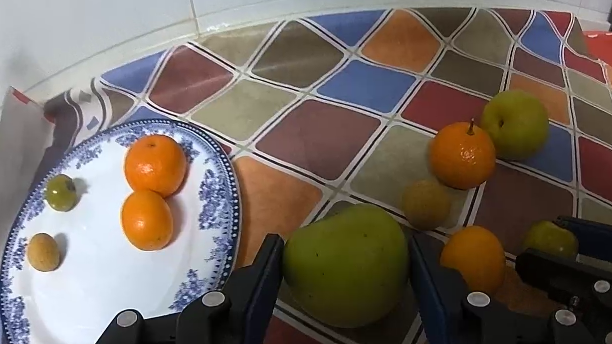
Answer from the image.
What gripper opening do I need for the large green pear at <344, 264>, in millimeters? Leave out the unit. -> 46
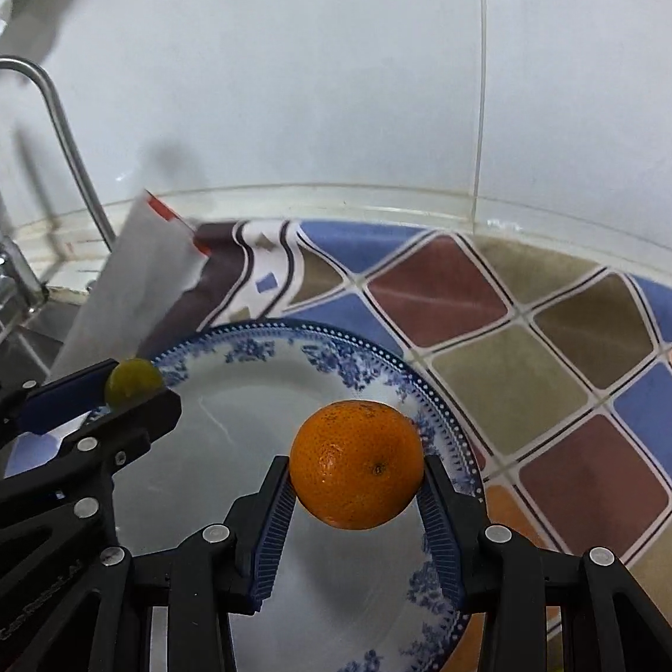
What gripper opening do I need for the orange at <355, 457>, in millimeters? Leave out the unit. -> 39
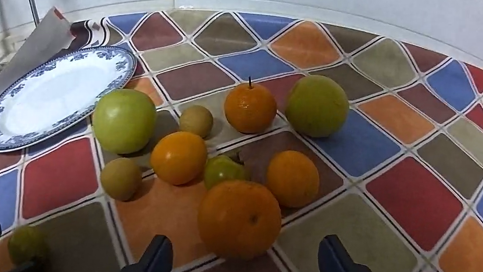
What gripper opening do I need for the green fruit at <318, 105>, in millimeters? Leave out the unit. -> 46
